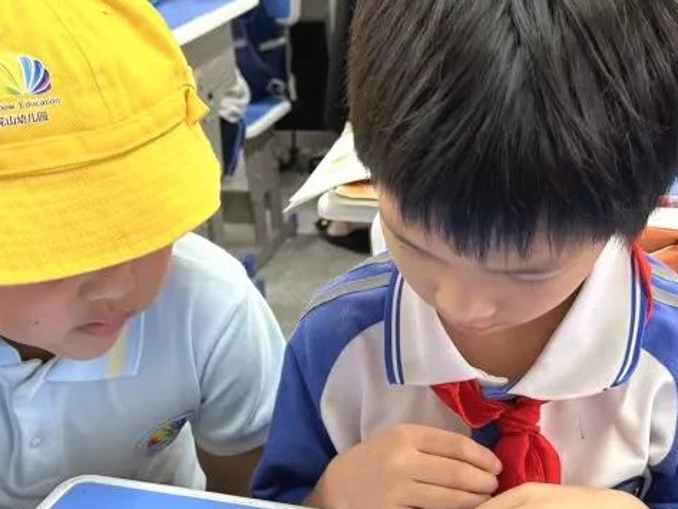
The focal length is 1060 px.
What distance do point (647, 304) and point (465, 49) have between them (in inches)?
9.9

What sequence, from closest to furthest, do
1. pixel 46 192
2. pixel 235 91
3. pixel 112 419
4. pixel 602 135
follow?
pixel 602 135
pixel 46 192
pixel 112 419
pixel 235 91

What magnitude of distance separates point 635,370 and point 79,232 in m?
0.39

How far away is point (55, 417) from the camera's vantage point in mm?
881

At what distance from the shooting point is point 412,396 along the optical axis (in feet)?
2.66

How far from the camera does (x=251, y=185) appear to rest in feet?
9.65

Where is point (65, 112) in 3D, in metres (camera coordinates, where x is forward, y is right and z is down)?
(0.70, -0.18, -0.09)

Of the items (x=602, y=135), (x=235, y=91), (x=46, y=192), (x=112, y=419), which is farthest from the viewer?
(x=235, y=91)

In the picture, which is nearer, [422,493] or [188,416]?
[422,493]

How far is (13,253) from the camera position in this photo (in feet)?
2.28

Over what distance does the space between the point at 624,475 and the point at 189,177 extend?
0.38 meters

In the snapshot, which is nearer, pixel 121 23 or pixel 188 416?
pixel 121 23

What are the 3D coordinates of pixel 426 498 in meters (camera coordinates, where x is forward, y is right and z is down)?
(0.68, 0.06, 0.16)

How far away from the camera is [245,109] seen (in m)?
2.78

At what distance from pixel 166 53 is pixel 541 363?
0.34m

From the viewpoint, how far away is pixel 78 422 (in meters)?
0.89

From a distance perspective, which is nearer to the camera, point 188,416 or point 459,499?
point 459,499

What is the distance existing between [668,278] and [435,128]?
0.94ft

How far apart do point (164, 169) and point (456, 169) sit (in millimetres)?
241

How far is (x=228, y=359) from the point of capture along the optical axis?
92cm

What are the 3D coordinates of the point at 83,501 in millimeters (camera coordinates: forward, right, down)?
(769, -187, 181)

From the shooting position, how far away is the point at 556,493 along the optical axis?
67 cm

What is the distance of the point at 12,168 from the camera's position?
0.69 metres
